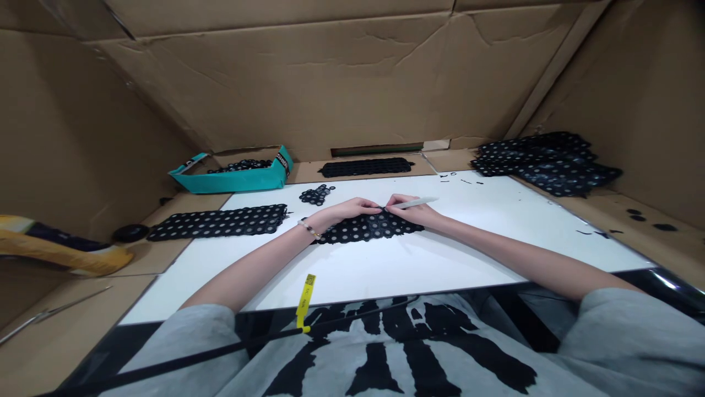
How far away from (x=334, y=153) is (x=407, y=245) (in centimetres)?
53.3

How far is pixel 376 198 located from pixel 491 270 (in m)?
0.30

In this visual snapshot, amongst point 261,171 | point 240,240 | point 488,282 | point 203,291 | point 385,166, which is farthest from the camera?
point 385,166

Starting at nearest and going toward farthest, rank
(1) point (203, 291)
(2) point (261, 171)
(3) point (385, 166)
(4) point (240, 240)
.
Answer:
1. (1) point (203, 291)
2. (4) point (240, 240)
3. (2) point (261, 171)
4. (3) point (385, 166)

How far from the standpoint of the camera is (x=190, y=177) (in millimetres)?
490

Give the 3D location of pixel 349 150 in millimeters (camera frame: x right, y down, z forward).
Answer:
(-36, -239, 689)

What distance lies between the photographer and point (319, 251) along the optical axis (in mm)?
358

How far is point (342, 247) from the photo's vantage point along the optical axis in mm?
361

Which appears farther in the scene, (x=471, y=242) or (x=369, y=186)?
(x=369, y=186)

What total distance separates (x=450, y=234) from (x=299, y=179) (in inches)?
19.07

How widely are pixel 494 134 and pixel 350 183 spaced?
612 mm

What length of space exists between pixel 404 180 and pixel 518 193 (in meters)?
0.30

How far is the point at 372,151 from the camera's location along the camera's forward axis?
71.6 centimetres

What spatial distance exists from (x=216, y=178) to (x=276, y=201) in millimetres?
177

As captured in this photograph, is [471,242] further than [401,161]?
No

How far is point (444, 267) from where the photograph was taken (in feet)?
1.02

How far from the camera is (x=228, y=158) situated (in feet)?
2.10

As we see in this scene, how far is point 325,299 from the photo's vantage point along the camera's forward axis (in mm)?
282

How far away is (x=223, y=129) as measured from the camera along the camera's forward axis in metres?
0.55

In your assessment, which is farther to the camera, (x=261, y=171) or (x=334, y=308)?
(x=261, y=171)

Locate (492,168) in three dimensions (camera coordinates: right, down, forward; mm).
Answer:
(421, -119, 561)

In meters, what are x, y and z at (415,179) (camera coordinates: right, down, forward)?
(0.180, -0.072, 0.564)

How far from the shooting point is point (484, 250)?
313mm
